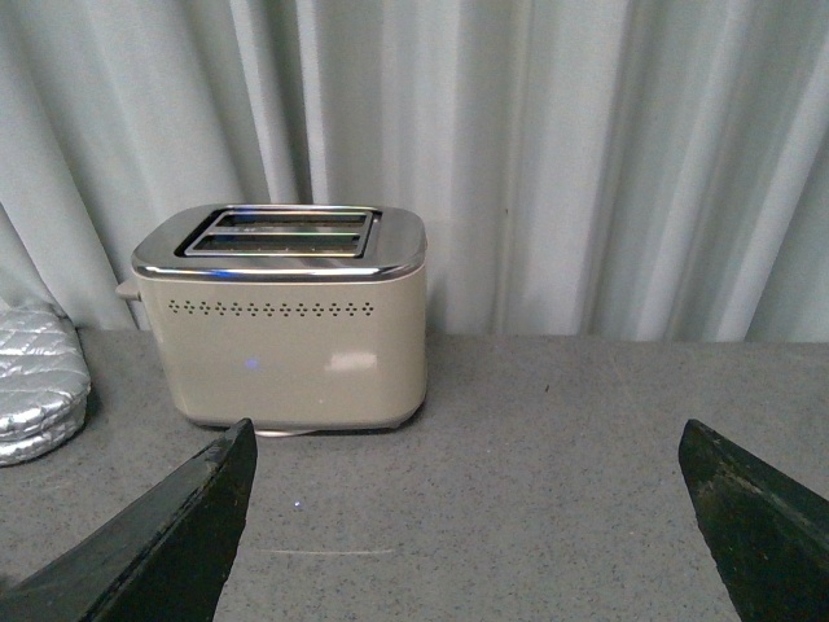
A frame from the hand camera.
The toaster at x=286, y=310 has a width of 23.6 cm.
